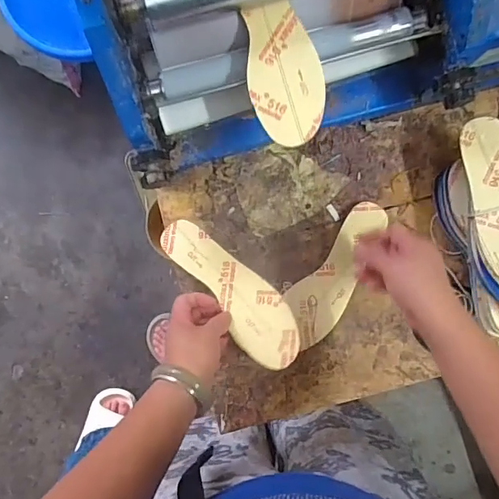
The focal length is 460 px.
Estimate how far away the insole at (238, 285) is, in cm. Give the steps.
Opposite edges: (180, 219), (293, 362)
True size ≈ 22.7 cm
Size in pixels = √((293 − 180)² + (362 − 219)²) = 182 px
Distance = focal length × true size ÷ size in pixels = 460 × 22.7 ÷ 182 = 57.4 cm
